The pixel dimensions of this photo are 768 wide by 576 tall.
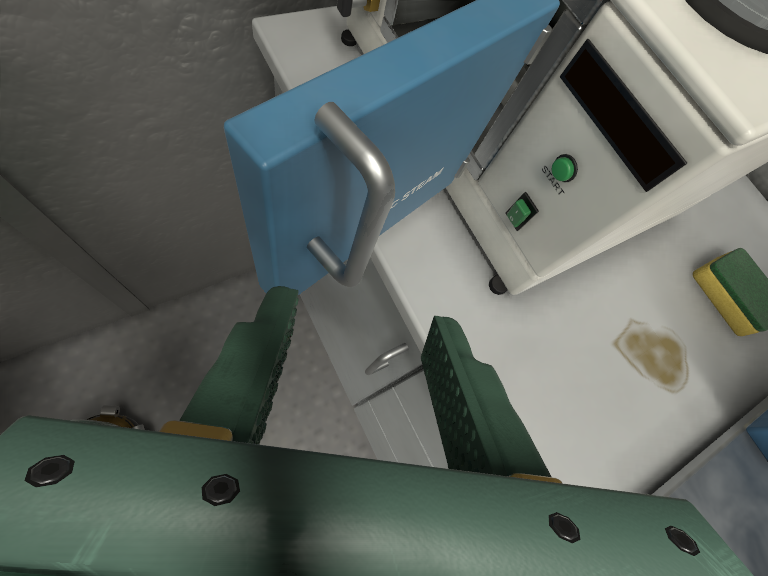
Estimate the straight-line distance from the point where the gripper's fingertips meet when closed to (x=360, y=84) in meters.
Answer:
0.110

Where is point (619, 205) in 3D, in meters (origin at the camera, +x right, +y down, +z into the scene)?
(0.168, -0.059, 0.284)

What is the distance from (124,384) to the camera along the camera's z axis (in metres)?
1.097

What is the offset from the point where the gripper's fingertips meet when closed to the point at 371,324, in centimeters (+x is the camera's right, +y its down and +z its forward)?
(-1.2, 4.4, 48.2)

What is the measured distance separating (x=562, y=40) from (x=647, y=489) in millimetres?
418

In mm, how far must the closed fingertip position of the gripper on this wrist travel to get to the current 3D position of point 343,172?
93

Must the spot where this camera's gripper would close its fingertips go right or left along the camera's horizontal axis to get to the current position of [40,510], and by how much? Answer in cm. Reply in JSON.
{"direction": "left", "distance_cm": 3.1}

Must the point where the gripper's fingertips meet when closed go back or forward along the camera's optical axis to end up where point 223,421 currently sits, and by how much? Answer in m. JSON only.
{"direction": "back", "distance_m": 0.072}

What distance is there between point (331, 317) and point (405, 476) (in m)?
0.843

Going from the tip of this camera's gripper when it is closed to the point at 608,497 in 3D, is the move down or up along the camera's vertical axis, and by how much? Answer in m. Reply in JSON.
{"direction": "down", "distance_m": 0.022}

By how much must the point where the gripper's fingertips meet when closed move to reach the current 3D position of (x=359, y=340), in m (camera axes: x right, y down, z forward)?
(-0.038, 0.084, 0.592)

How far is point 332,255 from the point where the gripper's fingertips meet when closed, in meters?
0.106

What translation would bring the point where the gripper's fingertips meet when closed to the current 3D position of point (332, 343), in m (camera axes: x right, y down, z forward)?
(-0.122, 0.126, 0.857)

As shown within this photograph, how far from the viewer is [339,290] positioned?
0.735 metres

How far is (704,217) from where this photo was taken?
0.557 meters

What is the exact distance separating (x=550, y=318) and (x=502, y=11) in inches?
12.52

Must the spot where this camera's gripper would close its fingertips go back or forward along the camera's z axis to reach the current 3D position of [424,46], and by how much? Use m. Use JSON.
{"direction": "forward", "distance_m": 0.046}

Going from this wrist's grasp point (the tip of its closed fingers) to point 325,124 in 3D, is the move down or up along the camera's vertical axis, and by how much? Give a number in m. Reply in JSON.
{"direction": "up", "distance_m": 0.076}

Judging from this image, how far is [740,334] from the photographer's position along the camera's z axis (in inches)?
19.21

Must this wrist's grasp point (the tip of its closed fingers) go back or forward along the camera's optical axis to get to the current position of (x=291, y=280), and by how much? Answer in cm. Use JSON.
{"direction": "forward", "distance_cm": 13.3}
